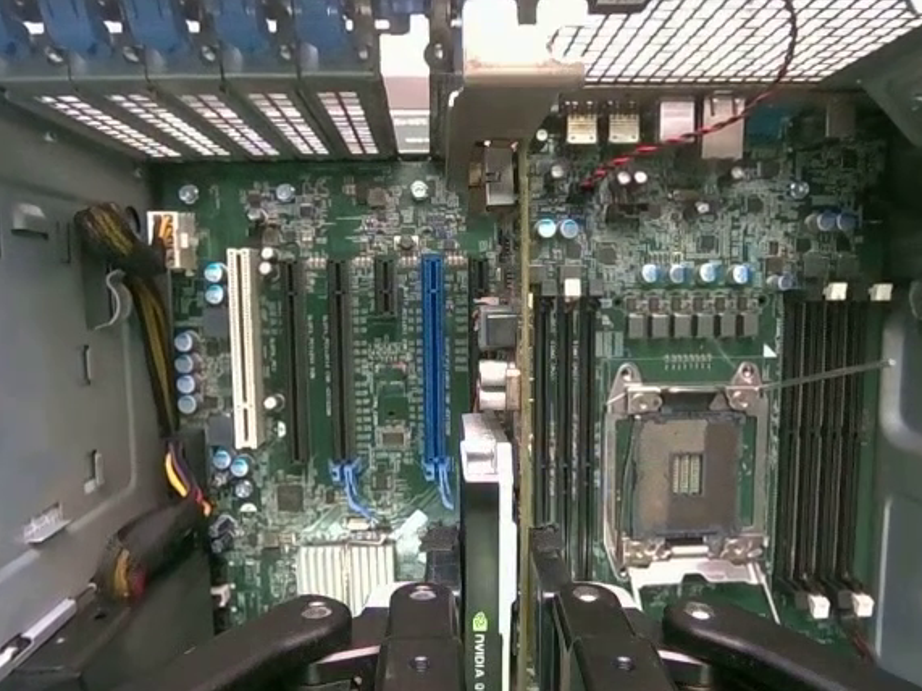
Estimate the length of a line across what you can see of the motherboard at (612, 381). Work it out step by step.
Actual span ≈ 31.8 cm
Edges: (180, 391), (874, 375)
Span in the image = √((874 - 180)² + (391 - 375)²) = 694 px
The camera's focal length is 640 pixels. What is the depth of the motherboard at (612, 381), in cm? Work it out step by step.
Distance from the camera = focal length · actual span / span in the image = 640 · 31.8 / 694 = 29.3 cm
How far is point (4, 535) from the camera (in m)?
0.181
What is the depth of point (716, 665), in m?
0.093
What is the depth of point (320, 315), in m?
0.285
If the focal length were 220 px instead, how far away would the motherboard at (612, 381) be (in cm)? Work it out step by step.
Distance from the camera = focal length · actual span / span in the image = 220 · 31.8 / 694 = 10.1 cm
